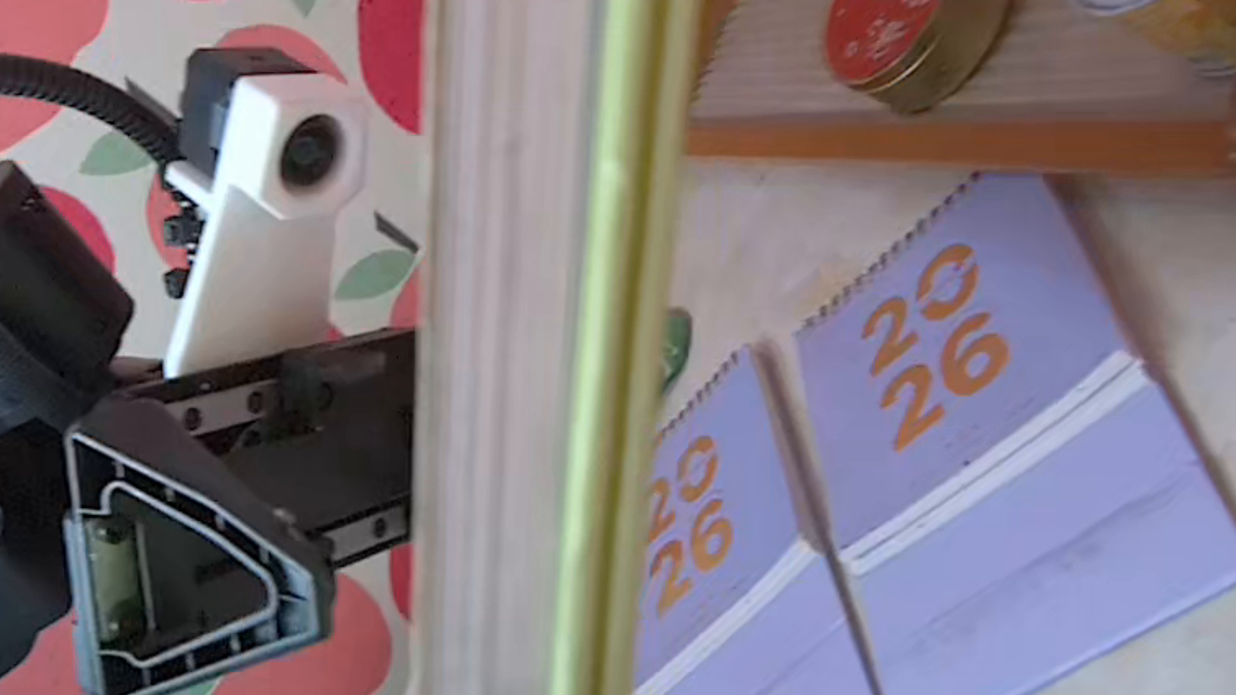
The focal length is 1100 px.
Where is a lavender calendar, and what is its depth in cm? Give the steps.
Location: (1030, 520)
Edges: (828, 527), (1142, 362)
Apparent size = √((1142 − 828)² + (527 − 362)²) = 355 px
Real size ≈ 15.2 cm
Depth = focal length × real size ÷ apparent size = 1100 × 15.2 ÷ 355 = 47.1 cm
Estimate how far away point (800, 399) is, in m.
0.59
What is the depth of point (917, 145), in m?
0.56
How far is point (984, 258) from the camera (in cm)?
51.1
